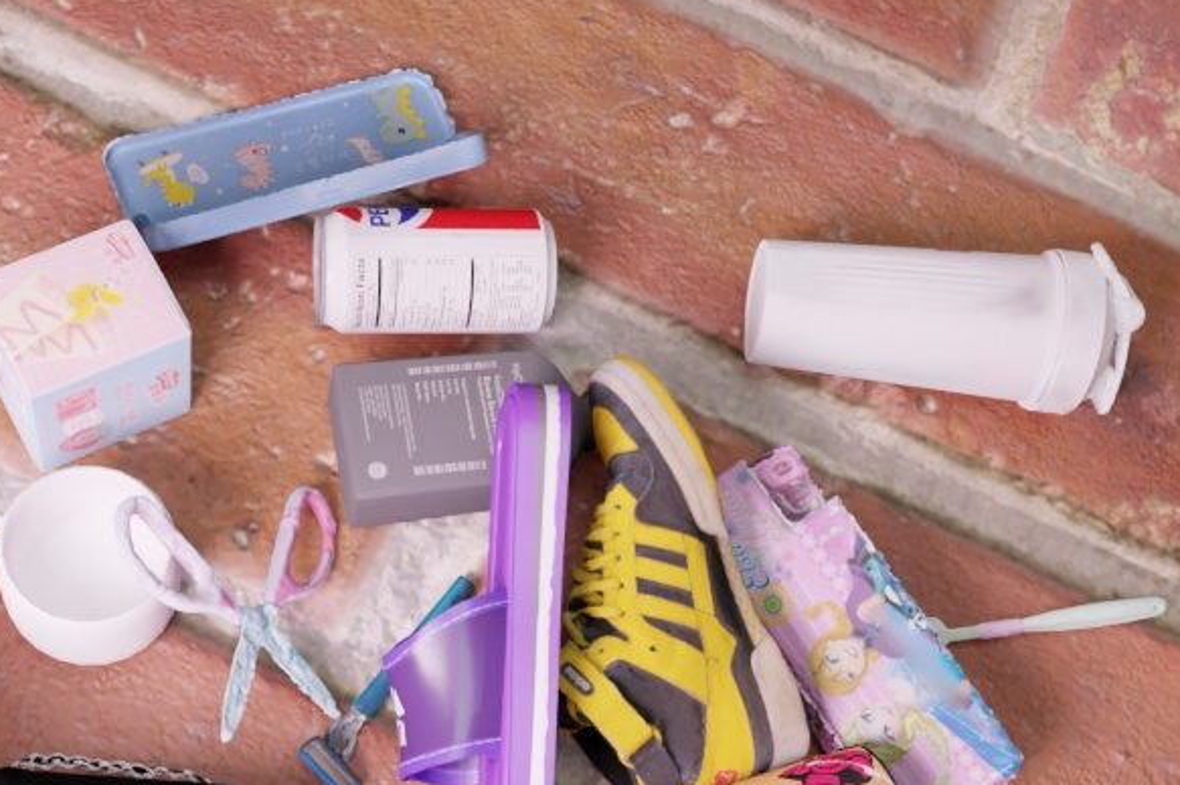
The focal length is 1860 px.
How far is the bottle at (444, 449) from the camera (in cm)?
104.5
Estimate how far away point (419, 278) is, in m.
1.025
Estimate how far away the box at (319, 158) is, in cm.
108.6
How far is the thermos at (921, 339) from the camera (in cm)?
108.6
